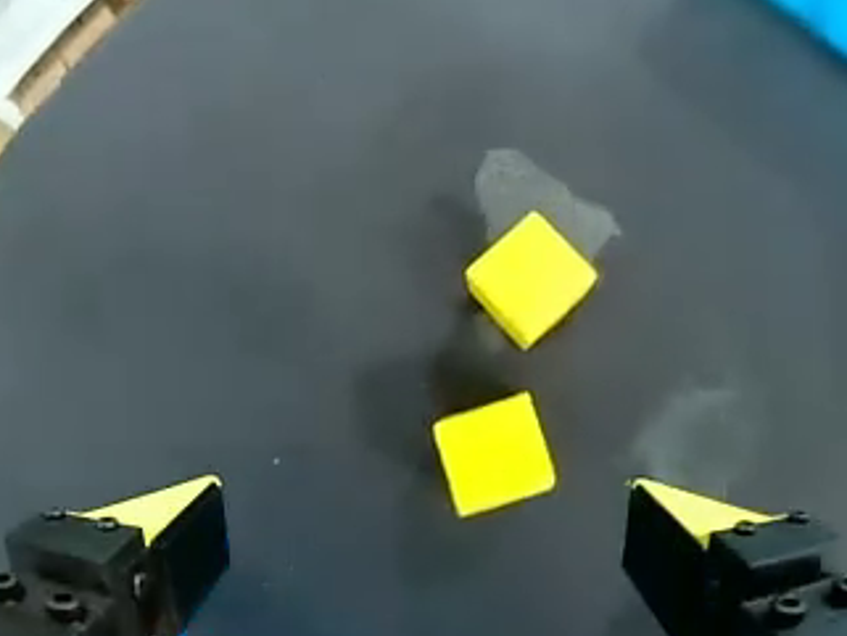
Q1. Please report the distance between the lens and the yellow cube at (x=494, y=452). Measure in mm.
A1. 160 mm

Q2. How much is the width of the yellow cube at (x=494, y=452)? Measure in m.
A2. 0.032 m

